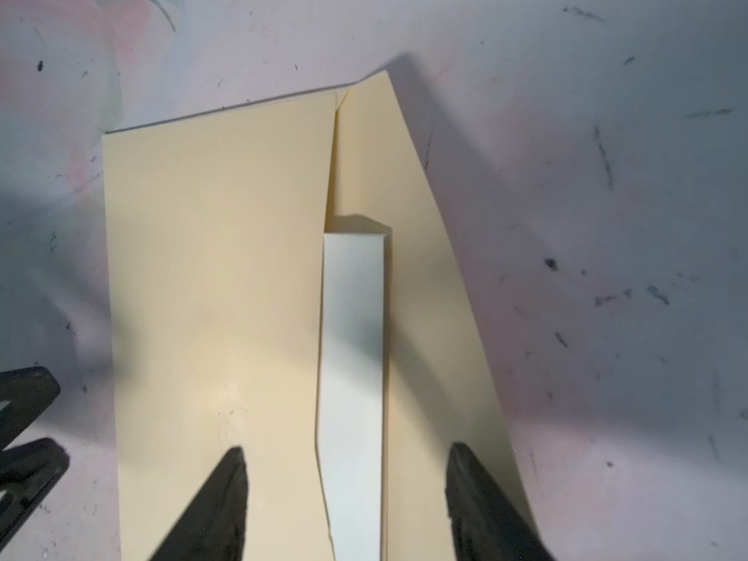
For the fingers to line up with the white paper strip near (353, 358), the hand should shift 0.006 meters to the right.
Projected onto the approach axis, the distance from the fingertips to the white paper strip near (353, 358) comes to 0.038 meters.
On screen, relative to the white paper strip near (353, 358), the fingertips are lower.
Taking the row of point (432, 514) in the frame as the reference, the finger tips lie above it.
